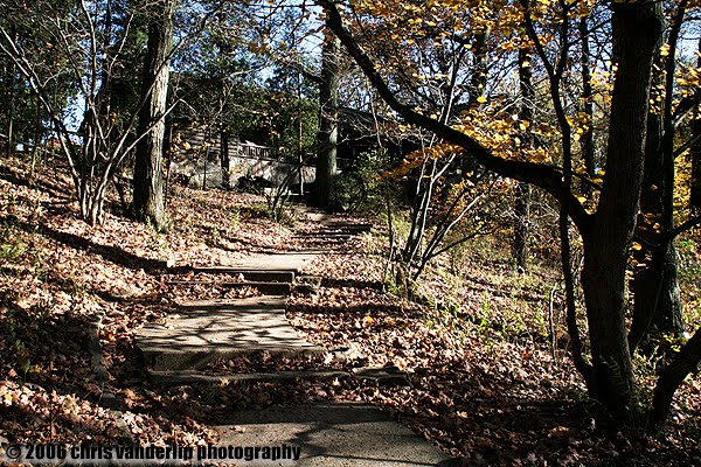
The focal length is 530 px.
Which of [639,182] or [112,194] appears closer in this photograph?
[639,182]

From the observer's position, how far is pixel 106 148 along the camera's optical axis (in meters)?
8.89

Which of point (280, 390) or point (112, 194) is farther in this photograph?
point (112, 194)

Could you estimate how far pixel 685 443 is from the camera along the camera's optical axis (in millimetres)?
4793

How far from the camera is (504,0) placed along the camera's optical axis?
14.2ft

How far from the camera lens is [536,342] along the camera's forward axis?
790cm

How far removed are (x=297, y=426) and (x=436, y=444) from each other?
3.41 feet

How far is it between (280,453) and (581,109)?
8241mm

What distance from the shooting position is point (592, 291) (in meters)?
4.49

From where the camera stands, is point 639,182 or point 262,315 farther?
point 262,315

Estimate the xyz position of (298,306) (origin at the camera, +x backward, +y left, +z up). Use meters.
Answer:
(-6.91, 0.68, -0.95)

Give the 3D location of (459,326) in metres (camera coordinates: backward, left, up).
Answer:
(-7.54, -1.55, -1.32)

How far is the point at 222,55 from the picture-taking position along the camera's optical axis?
11.3 meters

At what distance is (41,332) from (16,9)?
603cm

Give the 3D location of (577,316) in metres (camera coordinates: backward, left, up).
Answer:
(-9.36, -4.01, -1.48)

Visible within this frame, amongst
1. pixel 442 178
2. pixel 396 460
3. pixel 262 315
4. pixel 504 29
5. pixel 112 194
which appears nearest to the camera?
pixel 396 460

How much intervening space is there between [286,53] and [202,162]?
42.0ft

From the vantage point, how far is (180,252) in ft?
30.4

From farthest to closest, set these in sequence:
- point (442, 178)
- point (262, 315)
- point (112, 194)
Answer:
point (112, 194)
point (442, 178)
point (262, 315)

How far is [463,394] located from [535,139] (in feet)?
18.7

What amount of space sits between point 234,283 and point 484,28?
466cm

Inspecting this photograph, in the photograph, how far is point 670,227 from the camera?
213 inches

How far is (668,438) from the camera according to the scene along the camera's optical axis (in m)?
4.75
